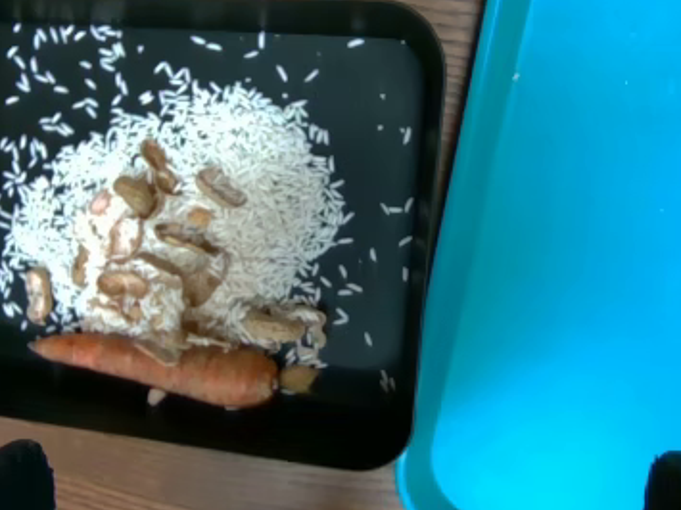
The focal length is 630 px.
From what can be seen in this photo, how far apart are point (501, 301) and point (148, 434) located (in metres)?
0.17

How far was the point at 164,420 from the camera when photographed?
285 mm

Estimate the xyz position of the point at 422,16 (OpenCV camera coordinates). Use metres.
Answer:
(0.033, -0.097, 0.251)

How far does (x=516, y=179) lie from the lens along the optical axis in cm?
25.7

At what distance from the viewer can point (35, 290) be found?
31.0 cm

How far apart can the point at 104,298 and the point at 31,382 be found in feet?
0.22

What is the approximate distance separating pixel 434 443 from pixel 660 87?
183 millimetres

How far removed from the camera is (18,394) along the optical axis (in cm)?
30.9

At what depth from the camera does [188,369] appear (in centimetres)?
28.3

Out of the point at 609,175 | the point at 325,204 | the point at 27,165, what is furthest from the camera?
the point at 27,165

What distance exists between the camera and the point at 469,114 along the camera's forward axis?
0.25 meters

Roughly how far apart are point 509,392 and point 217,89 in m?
0.19

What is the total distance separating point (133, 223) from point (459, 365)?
16.0 cm

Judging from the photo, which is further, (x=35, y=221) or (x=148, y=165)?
(x=35, y=221)

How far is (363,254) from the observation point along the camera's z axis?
0.910 ft

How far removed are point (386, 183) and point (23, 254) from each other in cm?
18.3

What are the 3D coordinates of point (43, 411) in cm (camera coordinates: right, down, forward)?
(-14.0, 7.4, 29.3)

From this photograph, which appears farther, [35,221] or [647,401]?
[35,221]

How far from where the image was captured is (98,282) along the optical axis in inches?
11.37

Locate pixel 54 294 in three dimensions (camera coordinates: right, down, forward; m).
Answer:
(-0.142, 0.020, 0.311)

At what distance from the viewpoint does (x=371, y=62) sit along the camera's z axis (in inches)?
10.09

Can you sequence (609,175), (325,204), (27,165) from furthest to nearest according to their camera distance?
(27,165) → (325,204) → (609,175)
